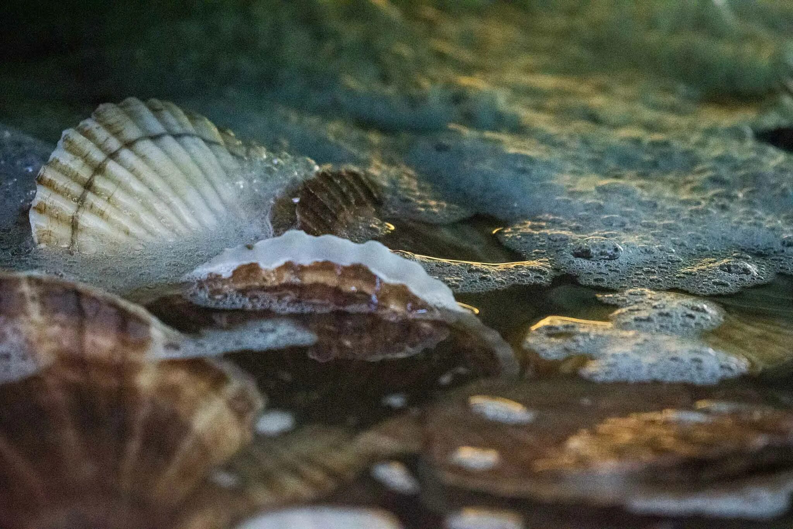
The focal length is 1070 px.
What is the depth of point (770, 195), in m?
0.253
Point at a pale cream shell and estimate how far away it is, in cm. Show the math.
Pixel: (136, 178)
Edges: (32, 204), (243, 151)
Apparent span = √((243 - 32)² + (204 - 151)²) = 218 px
True span ≈ 4.3 cm
Distance from the camera = focal length · true span / apparent span = 1070 · 4.3 / 218 = 21.1 cm
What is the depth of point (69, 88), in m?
0.299
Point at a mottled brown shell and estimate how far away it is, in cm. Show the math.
Pixel: (340, 205)
Edges: (297, 195), (392, 226)
Apparent span = √((392 - 297)² + (226 - 195)²) = 100 px
True span ≈ 2.1 cm
Distance from the camera = focal length · true span / apparent span = 1070 · 2.1 / 100 = 22.5 cm
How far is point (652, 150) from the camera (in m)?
0.285
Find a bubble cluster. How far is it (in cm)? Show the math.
Pixel: (642, 339)
Edges: (526, 336), (747, 360)
Apparent span = √((747 - 526)² + (360 - 336)²) = 222 px
True span ≈ 3.8 cm
Distance from the camera = focal length · true span / apparent span = 1070 · 3.8 / 222 = 18.3 cm
